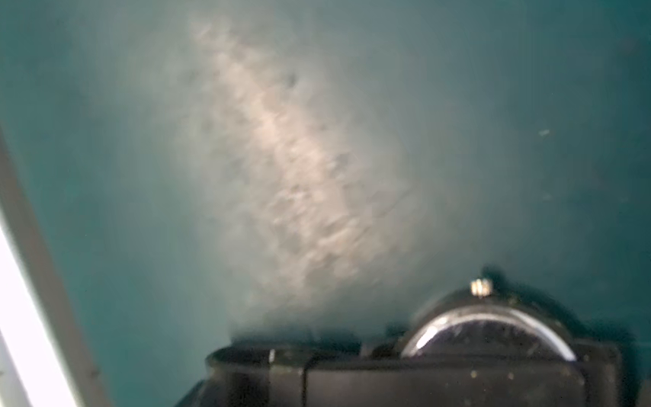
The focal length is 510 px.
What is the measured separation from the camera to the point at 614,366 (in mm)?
88

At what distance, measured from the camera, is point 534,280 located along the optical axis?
0.321 feet

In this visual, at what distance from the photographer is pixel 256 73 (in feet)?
0.370

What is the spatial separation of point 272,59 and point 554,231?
0.221ft

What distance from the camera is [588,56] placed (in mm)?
91

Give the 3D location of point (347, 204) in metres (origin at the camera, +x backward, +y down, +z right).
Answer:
(-0.109, 0.000, 0.005)

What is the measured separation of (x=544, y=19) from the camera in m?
0.093

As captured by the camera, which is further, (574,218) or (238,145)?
(238,145)

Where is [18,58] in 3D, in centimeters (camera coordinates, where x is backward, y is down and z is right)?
(-13.1, -3.2, -6.9)

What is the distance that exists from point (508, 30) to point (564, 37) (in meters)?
0.011

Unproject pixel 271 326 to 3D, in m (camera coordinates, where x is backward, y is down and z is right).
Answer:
(-0.116, 0.023, -0.010)

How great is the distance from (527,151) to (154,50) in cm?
8.4

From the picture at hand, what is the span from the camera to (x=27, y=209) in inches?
5.19

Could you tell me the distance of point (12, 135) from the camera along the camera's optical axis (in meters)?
0.132

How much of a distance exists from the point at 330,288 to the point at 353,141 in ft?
0.095

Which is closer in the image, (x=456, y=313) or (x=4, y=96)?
(x=456, y=313)

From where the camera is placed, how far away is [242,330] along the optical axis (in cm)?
11.8

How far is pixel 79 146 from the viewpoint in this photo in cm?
12.7

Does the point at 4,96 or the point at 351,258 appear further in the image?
the point at 4,96

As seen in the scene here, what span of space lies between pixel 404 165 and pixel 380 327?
31 mm

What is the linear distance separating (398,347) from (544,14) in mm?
68
